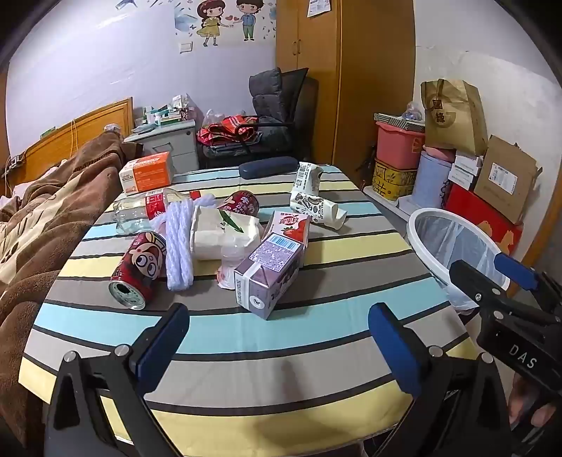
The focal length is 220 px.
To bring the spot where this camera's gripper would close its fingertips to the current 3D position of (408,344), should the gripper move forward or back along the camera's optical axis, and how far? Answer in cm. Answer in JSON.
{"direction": "back", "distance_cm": 6.7}

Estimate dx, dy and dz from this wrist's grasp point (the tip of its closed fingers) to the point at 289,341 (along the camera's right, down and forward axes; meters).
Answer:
(0.011, 0.056, 0.052)

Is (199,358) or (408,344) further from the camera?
(199,358)

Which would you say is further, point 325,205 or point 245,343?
point 325,205

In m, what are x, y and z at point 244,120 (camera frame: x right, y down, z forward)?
(-0.184, -0.689, 1.079)

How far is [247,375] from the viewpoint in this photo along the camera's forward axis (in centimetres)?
15.6

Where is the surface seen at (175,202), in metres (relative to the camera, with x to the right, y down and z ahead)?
(-0.128, -0.050, 0.249)

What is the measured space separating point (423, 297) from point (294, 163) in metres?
0.41

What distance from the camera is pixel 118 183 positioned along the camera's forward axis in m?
0.76

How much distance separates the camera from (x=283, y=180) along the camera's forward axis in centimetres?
46.6

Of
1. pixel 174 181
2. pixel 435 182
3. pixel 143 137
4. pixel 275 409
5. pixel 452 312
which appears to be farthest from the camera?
pixel 143 137

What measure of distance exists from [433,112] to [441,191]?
0.36 metres

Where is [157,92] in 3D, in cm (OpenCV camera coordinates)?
(-82.6, -102.8, 104.5)

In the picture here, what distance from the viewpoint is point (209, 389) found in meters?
0.14

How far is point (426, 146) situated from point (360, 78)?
437 millimetres

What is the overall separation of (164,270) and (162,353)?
195 mm

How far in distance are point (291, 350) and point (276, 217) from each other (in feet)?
0.55

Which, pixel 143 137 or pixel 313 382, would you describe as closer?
pixel 313 382

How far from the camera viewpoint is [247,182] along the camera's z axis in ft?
1.51

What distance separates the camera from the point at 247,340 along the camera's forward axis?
0.18m

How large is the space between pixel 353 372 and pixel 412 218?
0.30 m

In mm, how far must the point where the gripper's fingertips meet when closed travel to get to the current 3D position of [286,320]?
83

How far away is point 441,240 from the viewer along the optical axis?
381 millimetres

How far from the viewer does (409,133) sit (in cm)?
74.0

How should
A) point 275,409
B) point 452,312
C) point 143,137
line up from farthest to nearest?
point 143,137
point 452,312
point 275,409

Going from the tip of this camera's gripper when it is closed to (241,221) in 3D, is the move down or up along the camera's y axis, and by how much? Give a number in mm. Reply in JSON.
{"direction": "up", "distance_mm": 59}

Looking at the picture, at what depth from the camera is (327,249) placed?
0.939 ft
